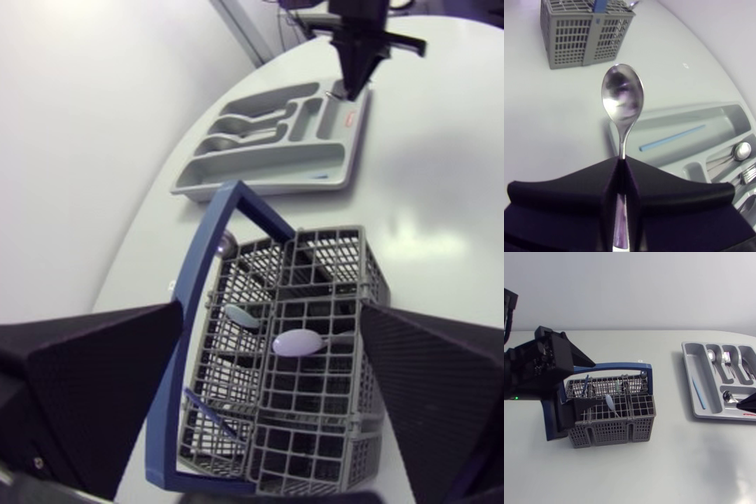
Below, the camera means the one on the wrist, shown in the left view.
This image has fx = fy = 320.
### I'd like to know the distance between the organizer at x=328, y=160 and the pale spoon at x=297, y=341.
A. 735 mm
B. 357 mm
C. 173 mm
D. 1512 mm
B. 357 mm

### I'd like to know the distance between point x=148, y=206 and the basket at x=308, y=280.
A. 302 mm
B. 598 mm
B. 598 mm

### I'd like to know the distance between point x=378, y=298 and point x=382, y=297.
18 mm.

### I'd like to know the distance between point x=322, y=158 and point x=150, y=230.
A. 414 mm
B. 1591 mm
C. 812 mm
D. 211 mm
A. 414 mm

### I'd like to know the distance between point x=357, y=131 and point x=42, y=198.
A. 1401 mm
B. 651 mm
B. 651 mm

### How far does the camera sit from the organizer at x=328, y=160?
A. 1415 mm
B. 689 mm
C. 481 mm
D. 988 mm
C. 481 mm

